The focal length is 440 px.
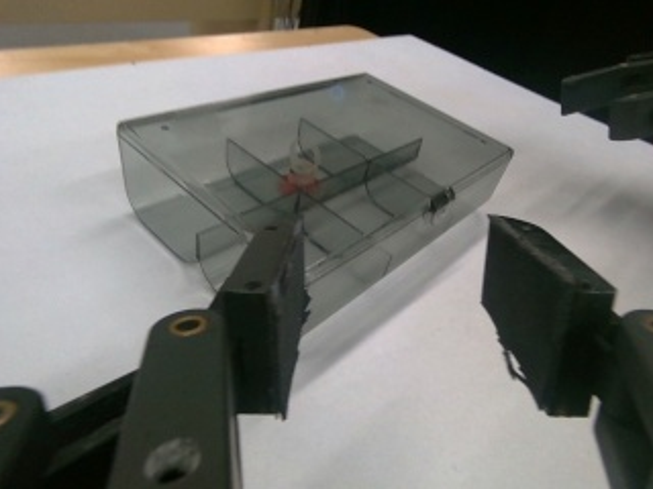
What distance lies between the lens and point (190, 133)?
0.23 metres

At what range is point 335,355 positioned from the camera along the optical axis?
0.615 ft

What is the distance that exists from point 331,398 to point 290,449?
0.083ft

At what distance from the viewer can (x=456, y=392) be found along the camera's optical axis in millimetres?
183

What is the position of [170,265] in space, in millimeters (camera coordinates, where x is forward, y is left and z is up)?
(210, 72, -10)

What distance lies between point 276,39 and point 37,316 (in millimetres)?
467

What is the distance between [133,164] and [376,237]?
4.56 inches

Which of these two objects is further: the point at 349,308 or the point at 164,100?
the point at 164,100

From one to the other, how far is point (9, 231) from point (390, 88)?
238 millimetres

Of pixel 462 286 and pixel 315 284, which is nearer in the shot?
pixel 315 284

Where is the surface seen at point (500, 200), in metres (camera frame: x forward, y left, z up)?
(0.313, -0.126, 0.032)

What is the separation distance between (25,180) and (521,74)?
1.01 metres

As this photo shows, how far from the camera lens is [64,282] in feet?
0.63

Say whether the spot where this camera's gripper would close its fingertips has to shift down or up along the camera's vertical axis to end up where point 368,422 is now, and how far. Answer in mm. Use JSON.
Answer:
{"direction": "down", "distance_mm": 66}

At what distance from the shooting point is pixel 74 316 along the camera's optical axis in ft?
0.59

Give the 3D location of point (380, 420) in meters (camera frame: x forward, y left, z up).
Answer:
(0.168, -0.021, -0.068)

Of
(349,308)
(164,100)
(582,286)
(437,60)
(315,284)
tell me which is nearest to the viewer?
(582,286)

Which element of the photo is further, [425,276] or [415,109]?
[415,109]

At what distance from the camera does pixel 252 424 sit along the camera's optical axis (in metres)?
0.16

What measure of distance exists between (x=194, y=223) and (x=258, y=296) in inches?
5.22

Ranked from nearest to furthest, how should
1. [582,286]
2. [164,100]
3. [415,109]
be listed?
[582,286] < [415,109] < [164,100]

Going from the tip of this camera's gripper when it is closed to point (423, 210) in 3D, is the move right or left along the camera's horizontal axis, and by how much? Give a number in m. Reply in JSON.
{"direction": "right", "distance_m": 0.028}

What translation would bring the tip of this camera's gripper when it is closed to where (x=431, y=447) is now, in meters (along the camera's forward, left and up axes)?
(0.052, -0.023, -0.074)

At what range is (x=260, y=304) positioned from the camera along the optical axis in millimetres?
64

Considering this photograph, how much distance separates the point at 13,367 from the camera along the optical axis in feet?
0.53

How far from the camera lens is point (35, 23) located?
1270 millimetres

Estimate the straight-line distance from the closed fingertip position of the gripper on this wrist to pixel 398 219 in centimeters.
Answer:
7.9
